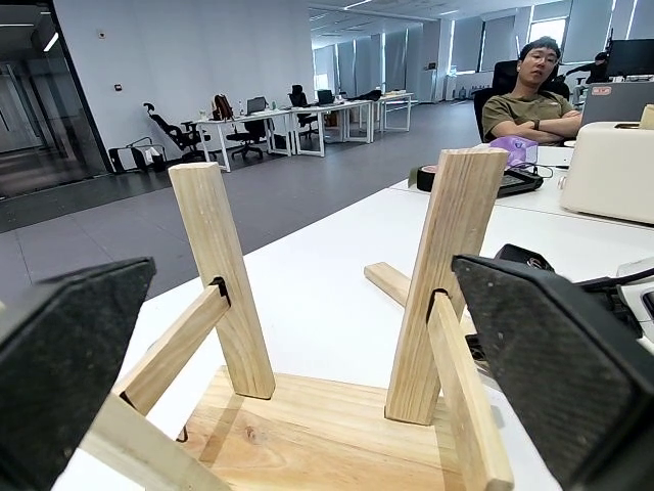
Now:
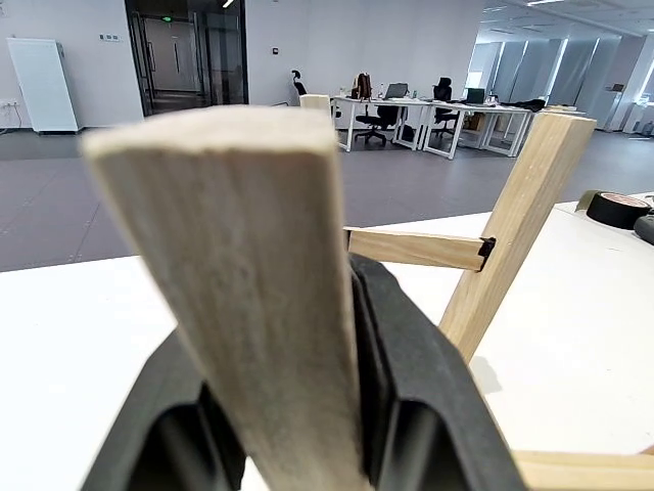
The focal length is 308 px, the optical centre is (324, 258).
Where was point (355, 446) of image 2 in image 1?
out of view
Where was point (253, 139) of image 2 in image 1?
out of view
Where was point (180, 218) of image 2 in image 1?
out of view
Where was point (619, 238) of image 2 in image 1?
hidden
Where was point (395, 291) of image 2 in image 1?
moved
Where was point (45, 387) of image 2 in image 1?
out of view
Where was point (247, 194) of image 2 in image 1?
out of view
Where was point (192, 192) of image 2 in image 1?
out of view
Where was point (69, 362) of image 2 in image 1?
out of view
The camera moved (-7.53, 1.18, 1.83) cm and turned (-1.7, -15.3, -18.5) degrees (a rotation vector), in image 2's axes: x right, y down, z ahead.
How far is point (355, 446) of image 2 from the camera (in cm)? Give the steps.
In image 1: out of view, so can't triangulate
Depth ~ 6.3 cm
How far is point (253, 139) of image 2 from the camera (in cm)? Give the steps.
In image 1: out of view, so can't triangulate
Depth ~ 3.9 cm
